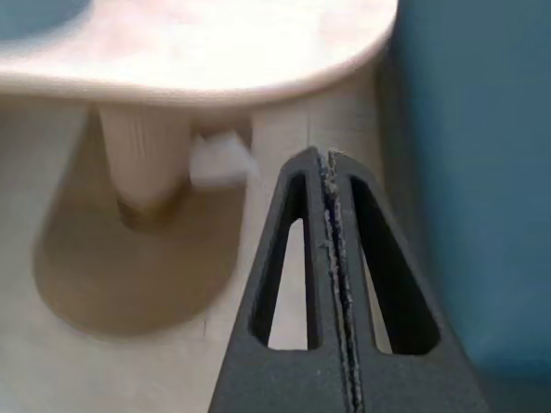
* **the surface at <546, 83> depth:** 84.1 cm
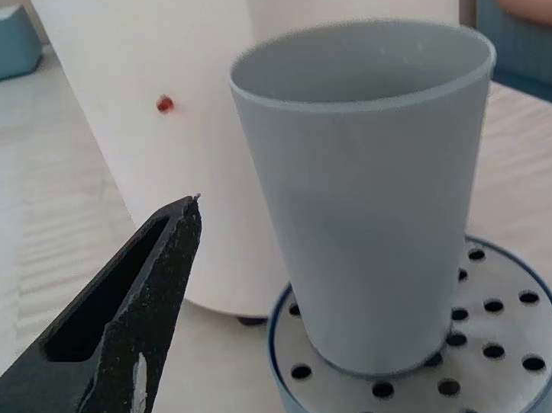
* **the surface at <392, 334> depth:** 17.0 cm
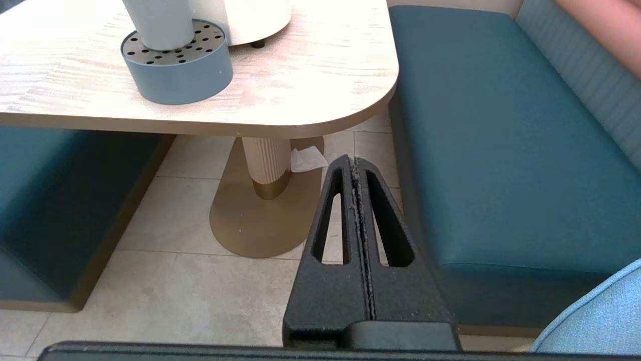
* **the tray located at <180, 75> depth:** 36.1 cm
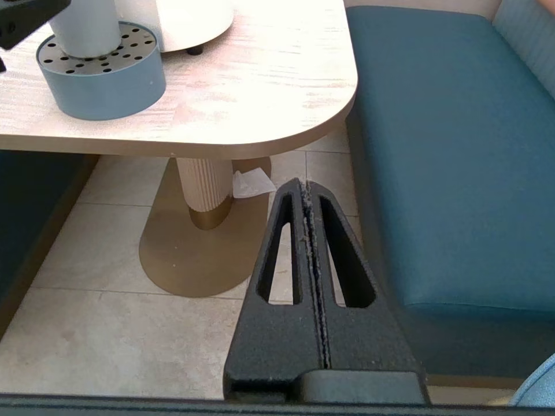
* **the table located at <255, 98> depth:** 40.8 cm
